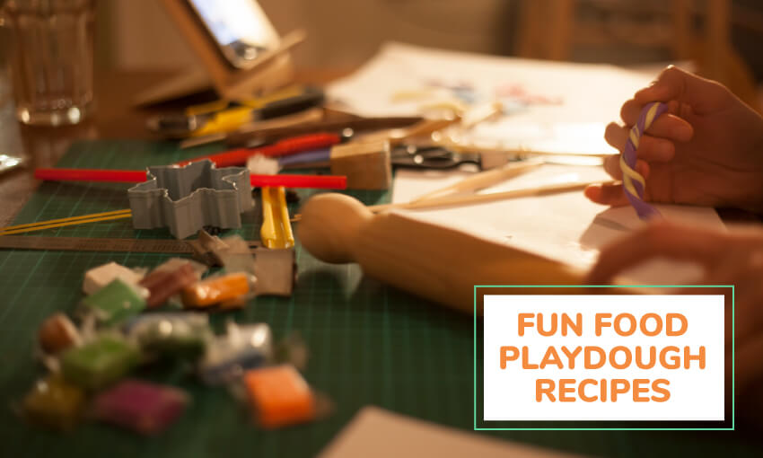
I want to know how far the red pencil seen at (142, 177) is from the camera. approx. 64.2 cm
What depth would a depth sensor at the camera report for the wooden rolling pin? approx. 50.5 cm
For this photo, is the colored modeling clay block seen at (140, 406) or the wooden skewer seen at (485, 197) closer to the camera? the colored modeling clay block
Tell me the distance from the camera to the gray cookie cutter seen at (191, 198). approx. 57.8 cm
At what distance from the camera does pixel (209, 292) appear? approx. 50.4 cm
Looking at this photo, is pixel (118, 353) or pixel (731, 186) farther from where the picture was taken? pixel (731, 186)
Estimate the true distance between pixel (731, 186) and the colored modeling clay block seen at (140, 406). approx. 34.8 cm
